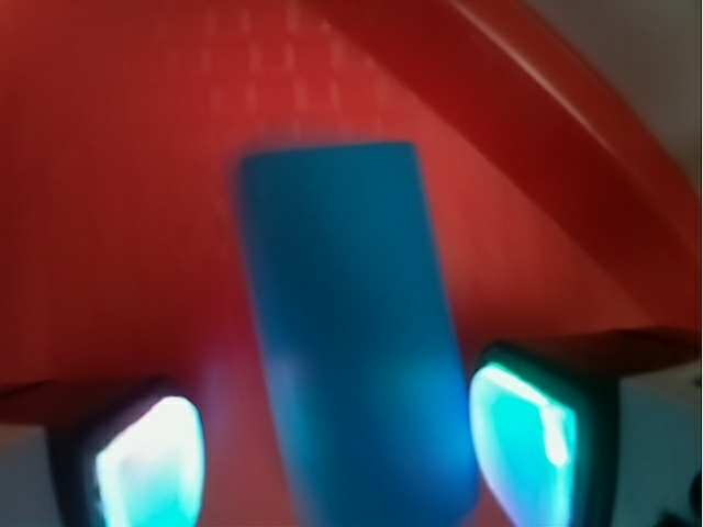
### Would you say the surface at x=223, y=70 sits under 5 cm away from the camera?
No

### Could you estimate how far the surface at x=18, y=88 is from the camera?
~7.1 cm

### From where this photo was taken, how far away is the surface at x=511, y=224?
~8.3 cm

